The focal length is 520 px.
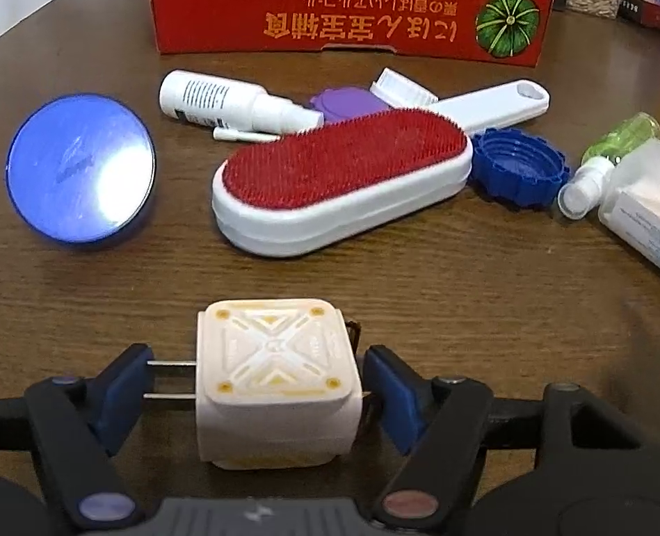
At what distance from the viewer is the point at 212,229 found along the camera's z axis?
224 mm

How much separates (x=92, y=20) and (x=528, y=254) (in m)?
0.470

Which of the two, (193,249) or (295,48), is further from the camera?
(295,48)

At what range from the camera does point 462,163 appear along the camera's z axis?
23.4 cm

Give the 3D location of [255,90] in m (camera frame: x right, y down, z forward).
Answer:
(-0.039, -0.096, 0.267)

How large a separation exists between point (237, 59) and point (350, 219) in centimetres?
22.2

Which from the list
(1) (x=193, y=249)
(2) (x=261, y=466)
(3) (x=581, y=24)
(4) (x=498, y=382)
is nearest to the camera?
(2) (x=261, y=466)

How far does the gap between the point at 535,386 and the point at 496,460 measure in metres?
0.036

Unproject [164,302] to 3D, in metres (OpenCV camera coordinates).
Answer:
(-0.063, 0.014, 0.191)

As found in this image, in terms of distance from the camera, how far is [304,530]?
0.058 meters

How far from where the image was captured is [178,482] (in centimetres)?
14.1

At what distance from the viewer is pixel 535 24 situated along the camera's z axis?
1.232 feet

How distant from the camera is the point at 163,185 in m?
0.245

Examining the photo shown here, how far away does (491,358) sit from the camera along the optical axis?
183 mm

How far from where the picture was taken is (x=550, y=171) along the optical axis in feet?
0.816

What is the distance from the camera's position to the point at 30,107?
304 millimetres

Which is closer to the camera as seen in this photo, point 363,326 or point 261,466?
point 261,466

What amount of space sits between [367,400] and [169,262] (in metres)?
0.110

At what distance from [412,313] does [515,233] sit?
0.076 m

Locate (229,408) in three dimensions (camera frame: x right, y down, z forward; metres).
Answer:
(-0.023, 0.033, 0.118)

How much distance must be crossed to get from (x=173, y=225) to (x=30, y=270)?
0.221 ft

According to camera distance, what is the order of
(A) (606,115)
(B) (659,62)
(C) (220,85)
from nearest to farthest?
(C) (220,85), (A) (606,115), (B) (659,62)
